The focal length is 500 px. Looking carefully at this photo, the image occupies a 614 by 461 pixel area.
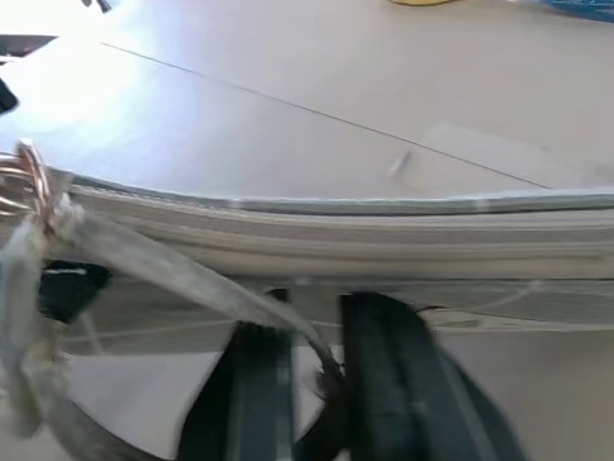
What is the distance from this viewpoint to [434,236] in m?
0.081

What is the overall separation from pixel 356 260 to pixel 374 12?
42.7 centimetres

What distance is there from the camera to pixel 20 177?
0.202 ft

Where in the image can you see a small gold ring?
(13, 179)

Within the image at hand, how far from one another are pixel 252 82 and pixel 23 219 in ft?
1.198

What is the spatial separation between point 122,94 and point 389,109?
25.2 centimetres

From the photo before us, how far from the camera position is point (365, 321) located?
8.3 centimetres

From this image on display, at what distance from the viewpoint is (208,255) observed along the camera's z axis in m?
0.074

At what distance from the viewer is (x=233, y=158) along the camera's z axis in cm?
33.2

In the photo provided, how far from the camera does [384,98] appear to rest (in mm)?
348

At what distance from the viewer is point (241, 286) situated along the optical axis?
0.254 ft

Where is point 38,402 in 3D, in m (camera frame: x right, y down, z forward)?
(-0.036, 0.023, 0.062)

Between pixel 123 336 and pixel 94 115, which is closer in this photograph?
pixel 123 336

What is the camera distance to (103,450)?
0.070 meters

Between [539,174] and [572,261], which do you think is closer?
[572,261]

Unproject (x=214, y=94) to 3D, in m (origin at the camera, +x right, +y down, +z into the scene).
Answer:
(-0.076, -0.111, 0.408)

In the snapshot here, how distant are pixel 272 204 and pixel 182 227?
15 mm

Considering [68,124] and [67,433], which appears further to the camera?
[68,124]
